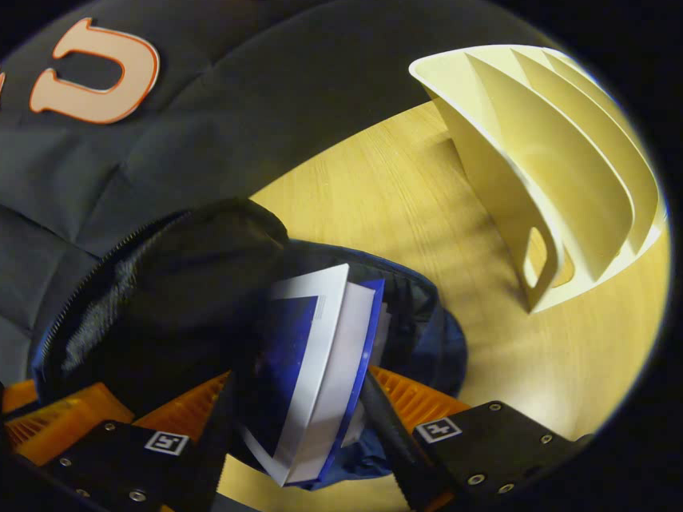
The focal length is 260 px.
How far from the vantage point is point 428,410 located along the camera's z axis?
0.090m

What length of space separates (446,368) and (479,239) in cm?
16.1

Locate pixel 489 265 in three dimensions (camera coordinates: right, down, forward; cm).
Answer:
(16.0, 1.0, 24.2)

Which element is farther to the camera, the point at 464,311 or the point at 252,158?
the point at 252,158

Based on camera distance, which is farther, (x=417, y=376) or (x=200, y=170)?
(x=200, y=170)

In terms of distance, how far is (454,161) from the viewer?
0.334m

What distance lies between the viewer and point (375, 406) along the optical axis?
0.346ft

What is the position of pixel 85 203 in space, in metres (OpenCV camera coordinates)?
(-0.569, -0.151, 0.350)

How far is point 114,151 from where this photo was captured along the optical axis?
308 mm

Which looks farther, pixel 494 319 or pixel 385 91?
pixel 385 91

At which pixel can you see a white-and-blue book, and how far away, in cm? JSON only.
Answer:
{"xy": [323, 368], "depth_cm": 11.6}

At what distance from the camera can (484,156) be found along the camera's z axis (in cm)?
17.1

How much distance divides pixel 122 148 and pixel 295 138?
35.2 cm

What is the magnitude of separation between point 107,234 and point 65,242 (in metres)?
0.144

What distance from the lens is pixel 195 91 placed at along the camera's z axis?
0.292 metres

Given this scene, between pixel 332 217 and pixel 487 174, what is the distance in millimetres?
261

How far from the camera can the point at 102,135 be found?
0.894 ft

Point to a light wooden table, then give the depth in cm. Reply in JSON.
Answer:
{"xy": [379, 192], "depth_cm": 38.1}

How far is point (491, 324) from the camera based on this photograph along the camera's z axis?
0.210m
